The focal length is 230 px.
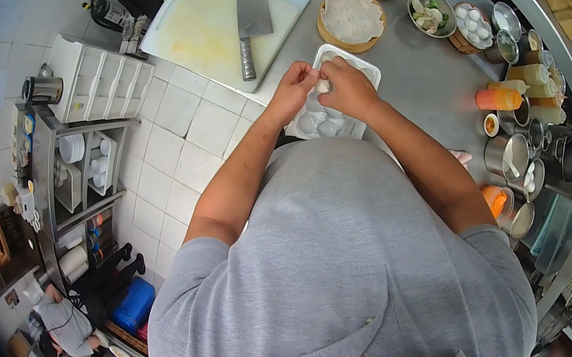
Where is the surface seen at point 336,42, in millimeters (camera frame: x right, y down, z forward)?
(110, -312, 461)

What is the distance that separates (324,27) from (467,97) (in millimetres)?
498

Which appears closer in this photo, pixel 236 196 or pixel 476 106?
pixel 236 196

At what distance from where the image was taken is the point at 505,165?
1.717 feet

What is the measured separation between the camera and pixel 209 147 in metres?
1.489

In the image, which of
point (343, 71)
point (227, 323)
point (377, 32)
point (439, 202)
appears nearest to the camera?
point (227, 323)

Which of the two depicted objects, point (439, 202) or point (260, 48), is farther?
point (260, 48)

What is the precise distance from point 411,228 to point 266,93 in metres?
0.472

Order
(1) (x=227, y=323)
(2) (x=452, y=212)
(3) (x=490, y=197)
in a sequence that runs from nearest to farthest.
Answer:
(1) (x=227, y=323) < (2) (x=452, y=212) < (3) (x=490, y=197)

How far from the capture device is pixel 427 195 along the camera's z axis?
0.356 m

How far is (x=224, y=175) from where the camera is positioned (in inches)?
16.28

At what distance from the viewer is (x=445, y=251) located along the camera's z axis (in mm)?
189

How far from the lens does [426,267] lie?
0.620 ft

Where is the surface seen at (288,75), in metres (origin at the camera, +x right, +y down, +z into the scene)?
(0.002, -0.214, 0.452)

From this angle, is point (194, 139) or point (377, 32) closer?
point (377, 32)

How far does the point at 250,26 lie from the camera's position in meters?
0.476

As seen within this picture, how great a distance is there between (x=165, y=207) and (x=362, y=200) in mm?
1717

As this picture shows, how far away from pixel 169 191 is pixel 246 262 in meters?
1.619

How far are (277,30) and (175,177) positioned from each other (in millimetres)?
1391

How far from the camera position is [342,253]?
0.223 meters

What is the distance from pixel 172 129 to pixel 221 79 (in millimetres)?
1172

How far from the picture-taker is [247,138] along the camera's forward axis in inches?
16.98

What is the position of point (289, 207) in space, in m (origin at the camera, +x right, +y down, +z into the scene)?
(0.004, 0.036, 0.288)
